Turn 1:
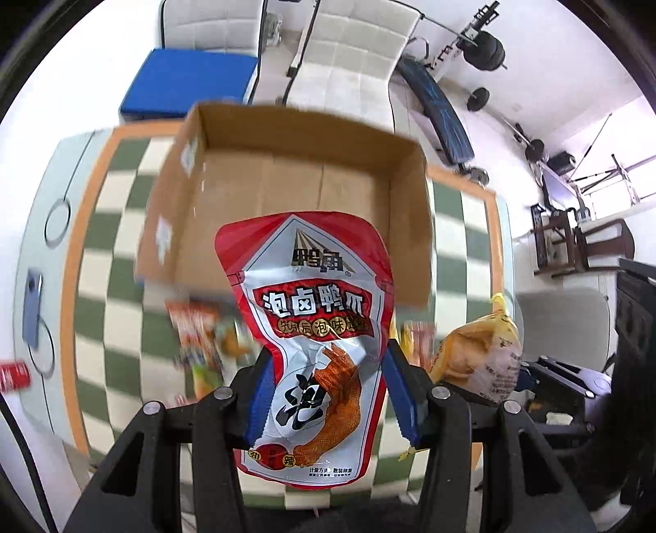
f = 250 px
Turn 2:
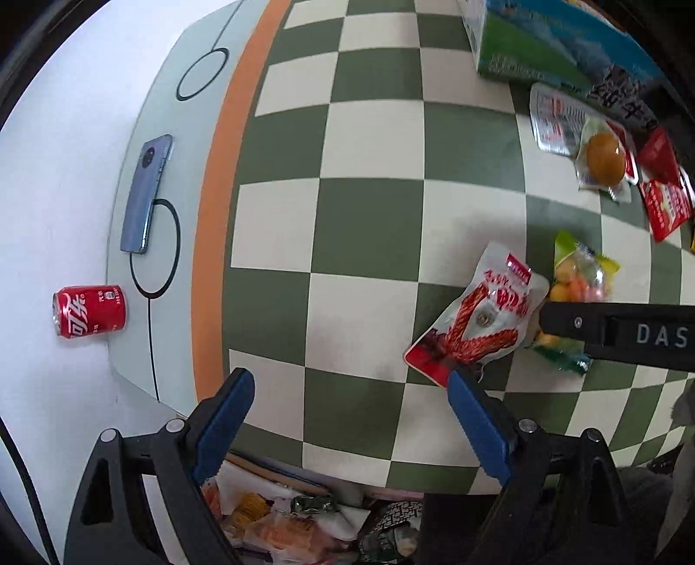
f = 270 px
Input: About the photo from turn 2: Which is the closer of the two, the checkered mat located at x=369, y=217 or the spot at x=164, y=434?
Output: spot at x=164, y=434
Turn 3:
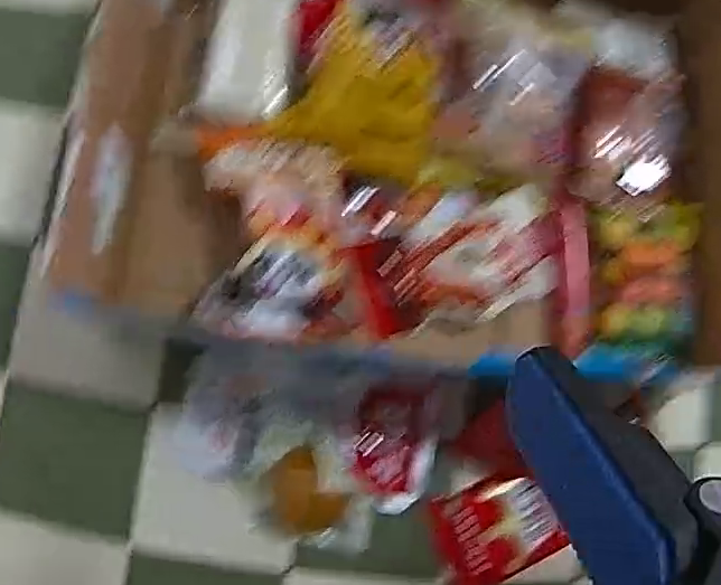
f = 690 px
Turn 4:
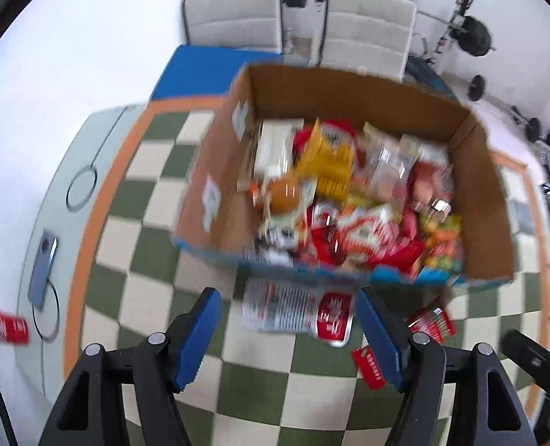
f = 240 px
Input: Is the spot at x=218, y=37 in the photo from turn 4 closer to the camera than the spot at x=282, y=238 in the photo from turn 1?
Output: Nope
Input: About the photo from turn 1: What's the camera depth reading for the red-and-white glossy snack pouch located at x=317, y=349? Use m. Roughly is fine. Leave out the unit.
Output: 0.11
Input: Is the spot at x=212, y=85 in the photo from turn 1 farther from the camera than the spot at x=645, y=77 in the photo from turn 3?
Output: Yep
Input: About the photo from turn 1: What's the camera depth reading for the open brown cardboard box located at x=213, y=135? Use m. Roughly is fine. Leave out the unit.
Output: 0.31
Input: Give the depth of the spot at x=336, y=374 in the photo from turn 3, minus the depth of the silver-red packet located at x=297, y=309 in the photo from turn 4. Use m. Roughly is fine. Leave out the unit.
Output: 0.08
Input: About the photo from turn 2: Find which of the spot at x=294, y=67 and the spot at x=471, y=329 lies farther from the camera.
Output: spot at x=294, y=67
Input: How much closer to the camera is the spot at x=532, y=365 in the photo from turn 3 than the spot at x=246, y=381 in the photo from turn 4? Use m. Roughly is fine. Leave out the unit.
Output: 0.12
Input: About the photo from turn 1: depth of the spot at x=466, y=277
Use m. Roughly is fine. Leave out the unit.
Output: 0.43
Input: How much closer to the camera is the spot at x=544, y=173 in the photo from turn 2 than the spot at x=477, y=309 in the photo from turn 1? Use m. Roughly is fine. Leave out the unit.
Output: 0.29
